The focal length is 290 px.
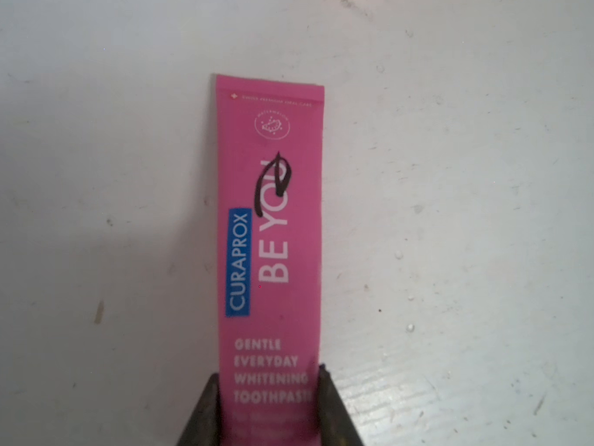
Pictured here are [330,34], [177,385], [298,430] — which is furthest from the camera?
[330,34]

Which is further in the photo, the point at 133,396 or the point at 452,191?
the point at 452,191

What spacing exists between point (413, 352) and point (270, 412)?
0.230ft

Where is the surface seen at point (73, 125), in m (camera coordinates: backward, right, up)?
(-0.106, -0.089, 0.036)

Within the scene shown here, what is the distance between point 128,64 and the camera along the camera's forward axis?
0.112 metres

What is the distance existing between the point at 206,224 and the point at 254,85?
56 mm

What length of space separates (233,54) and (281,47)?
21 millimetres

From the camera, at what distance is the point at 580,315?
148 millimetres

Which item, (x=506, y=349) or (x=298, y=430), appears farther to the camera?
(x=506, y=349)

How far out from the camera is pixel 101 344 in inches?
4.02

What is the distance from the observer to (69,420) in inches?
3.85

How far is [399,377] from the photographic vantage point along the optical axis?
12.6 cm

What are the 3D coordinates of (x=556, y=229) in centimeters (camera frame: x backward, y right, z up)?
(-15.0, 11.8, -0.3)

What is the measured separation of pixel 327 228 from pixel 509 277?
84mm

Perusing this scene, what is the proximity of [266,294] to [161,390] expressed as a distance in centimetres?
5.7

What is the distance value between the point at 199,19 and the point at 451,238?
0.141 meters

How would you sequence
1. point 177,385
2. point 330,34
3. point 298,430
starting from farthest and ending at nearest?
point 330,34 > point 177,385 > point 298,430

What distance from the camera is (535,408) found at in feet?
0.455

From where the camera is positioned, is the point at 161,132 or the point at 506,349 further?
the point at 506,349

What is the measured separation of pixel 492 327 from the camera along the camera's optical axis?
0.137 m

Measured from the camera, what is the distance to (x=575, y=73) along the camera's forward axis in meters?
0.162

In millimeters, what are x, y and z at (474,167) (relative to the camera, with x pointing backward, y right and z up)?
(-143, 79, 24)

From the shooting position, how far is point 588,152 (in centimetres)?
15.9
